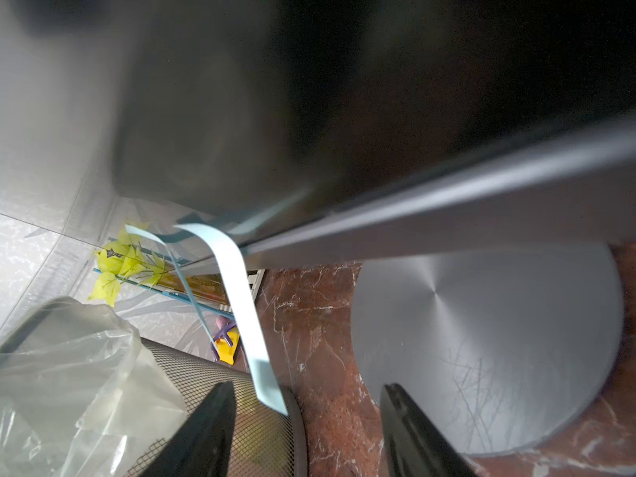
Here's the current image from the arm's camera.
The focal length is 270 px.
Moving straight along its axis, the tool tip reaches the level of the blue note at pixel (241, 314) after 1.1 centimeters.
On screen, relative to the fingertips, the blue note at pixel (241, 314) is higher.
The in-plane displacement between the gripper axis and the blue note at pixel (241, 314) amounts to 2.3 centimeters left and 2.4 centimeters up.
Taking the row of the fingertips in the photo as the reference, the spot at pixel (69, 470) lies below it.
